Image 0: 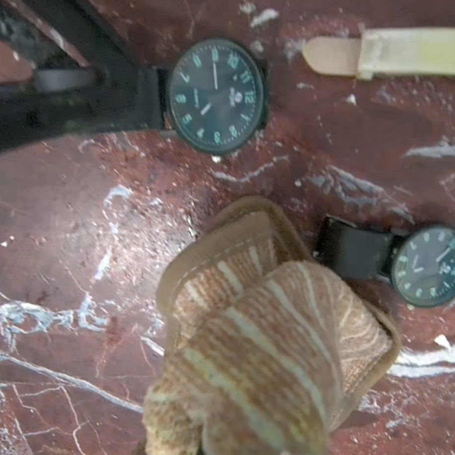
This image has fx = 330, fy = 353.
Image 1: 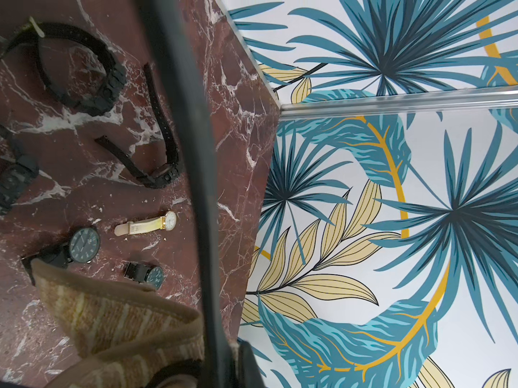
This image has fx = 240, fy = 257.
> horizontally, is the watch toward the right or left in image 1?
left
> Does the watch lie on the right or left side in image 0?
right
